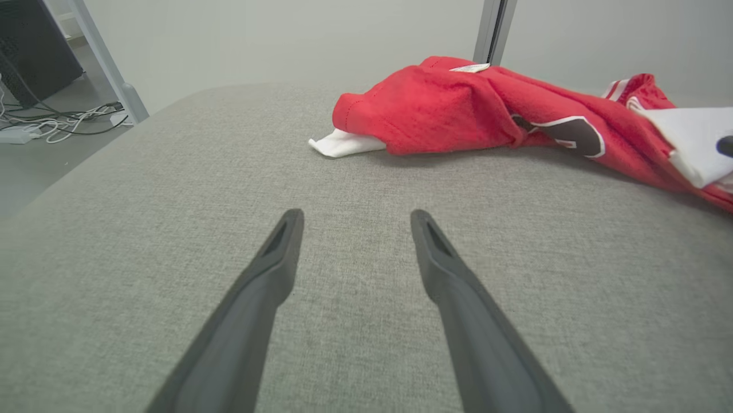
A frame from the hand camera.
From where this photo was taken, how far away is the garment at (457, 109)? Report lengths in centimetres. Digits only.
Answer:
19.9
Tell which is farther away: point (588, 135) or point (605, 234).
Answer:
point (588, 135)
